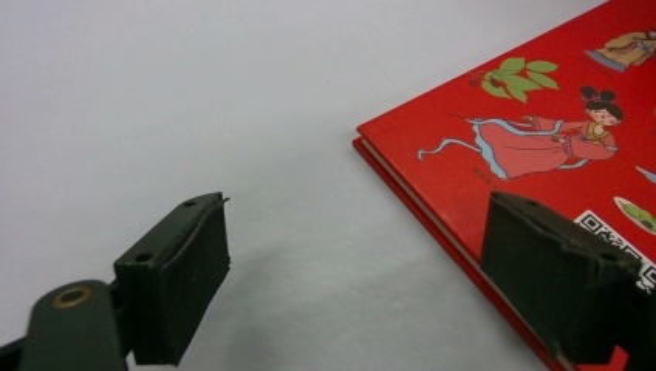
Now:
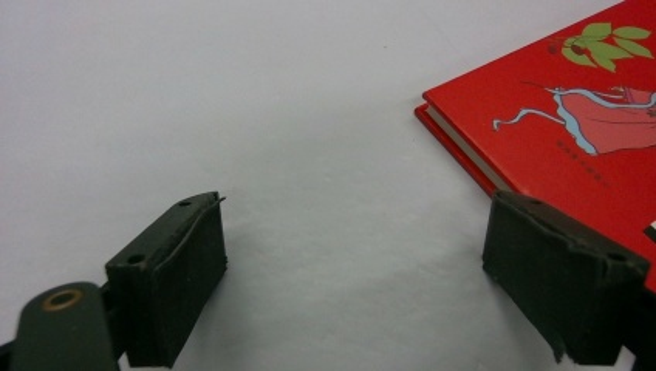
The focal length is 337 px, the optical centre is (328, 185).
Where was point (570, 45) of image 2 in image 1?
[489, 79]
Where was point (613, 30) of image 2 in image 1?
[526, 64]
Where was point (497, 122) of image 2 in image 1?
[421, 152]
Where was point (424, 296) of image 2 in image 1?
[356, 315]
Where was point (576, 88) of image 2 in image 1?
[492, 118]
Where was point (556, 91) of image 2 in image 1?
[475, 122]
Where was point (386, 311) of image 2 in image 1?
[320, 332]
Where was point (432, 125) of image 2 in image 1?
[368, 156]
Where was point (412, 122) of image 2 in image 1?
[350, 154]
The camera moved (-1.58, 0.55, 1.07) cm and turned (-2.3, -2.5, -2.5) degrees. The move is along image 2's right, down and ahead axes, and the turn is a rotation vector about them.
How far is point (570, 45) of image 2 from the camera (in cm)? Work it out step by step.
Match in image 1: (489, 79)
Lens distortion: small
With the camera's turn undone = (489, 79) rotated by (2.3, 2.5, 2.5) degrees = (515, 69)
Parallax in x = 515 - 570 = -55 px
Pixels from centre = 515 - 328 = 187 px
Depth = (focal length * move right - pixels from centre * move ahead) / parallax = (337 * (-1.58) - 187 * 1.07) / (-55) = (-532.46 - 200.09) / (-55) = -732.55 / (-55) = 13.3 cm
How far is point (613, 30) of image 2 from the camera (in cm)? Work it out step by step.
Match in image 1: (526, 64)
Lens distortion: small
With the camera's turn undone = (526, 64) rotated by (2.3, 2.5, 2.5) degrees = (555, 54)
Parallax in x = 555 - 613 = -58 px
Pixels from centre = 555 - 328 = 227 px
Depth = (focal length * move right - pixels from centre * move ahead) / parallax = (337 * (-1.58) - 227 * 1.07) / (-58) = (-532.46 - 242.89) / (-58) = -775.35 / (-58) = 13.4 cm
